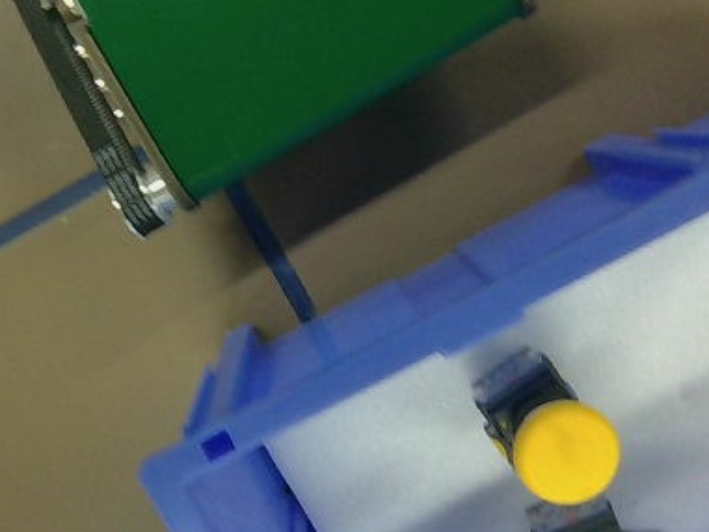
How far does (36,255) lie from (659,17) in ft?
1.025

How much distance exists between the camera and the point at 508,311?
0.280 m

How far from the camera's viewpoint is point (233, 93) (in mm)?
330

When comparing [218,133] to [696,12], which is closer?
[218,133]

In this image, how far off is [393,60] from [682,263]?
0.165 meters

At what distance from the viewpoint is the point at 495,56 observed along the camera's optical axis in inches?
15.89

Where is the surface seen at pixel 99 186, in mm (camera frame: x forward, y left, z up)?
(404, 121, 38)

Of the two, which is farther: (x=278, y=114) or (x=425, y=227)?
(x=425, y=227)

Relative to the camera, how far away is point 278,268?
0.415m

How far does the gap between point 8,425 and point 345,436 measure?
0.170 m

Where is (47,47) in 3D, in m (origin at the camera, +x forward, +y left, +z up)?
(0.337, 0.123, 0.088)

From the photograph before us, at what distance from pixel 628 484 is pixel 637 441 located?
2.1cm

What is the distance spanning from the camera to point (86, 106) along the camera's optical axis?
33.6 centimetres

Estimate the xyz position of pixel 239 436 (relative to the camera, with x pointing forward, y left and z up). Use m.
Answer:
(0.285, 0.038, -0.056)

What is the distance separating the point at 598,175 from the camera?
1.322ft

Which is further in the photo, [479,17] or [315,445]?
[315,445]

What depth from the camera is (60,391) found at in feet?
1.383

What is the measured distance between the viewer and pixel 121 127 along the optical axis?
0.336 meters

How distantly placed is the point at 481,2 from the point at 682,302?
0.168 metres

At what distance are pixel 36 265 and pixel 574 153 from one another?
262 mm

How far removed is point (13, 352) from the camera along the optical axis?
16.40 inches
